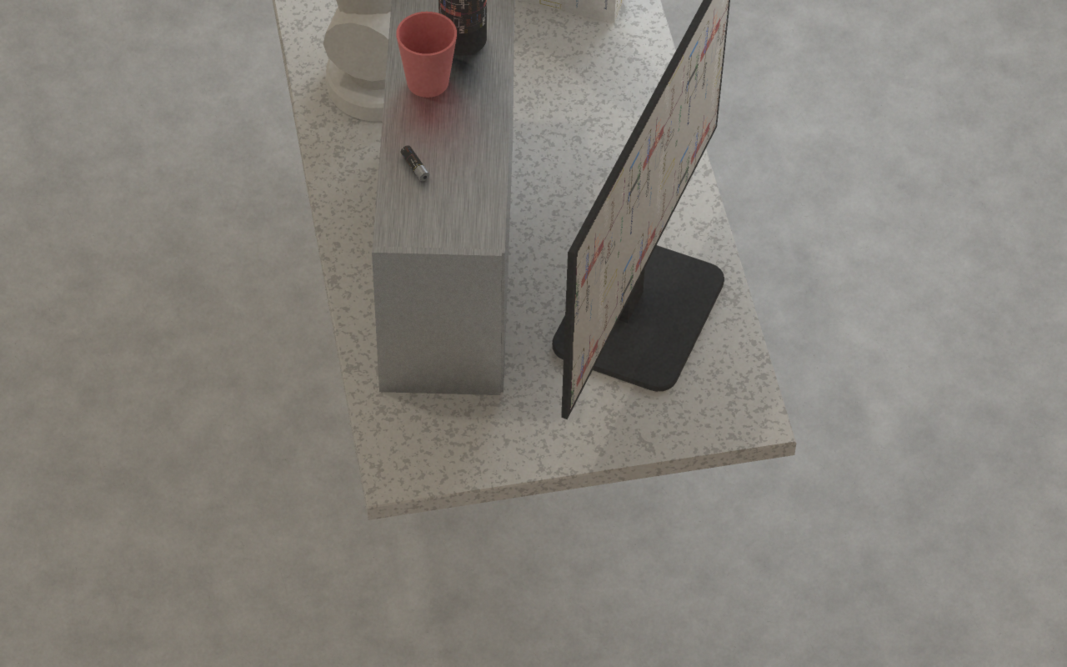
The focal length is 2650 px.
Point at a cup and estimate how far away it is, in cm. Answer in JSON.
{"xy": [427, 52], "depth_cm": 330.0}
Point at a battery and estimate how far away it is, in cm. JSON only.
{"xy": [415, 162], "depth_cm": 320.6}
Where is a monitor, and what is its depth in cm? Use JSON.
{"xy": [616, 250], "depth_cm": 316.6}
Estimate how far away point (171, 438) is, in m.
4.071
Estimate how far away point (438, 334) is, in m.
3.264
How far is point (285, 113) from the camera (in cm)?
447.8
